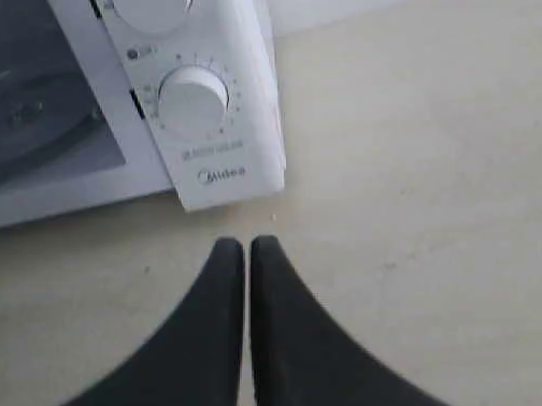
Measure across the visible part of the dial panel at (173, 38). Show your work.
Physical size ≈ 8.7 cm
Opposite edges: (120, 61), (248, 7)
Size in the image = √((248 - 120)² + (61 - 7)²) = 139 px
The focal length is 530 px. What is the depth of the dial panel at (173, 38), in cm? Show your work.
Depth = focal length · physical size / size in the image = 530 · 8.7 / 139 = 33.2 cm
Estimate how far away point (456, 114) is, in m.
0.436
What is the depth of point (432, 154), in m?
0.404
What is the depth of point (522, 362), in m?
0.261
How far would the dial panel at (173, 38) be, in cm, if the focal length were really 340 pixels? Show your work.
Depth = focal length · physical size / size in the image = 340 · 8.7 / 139 = 21.3 cm
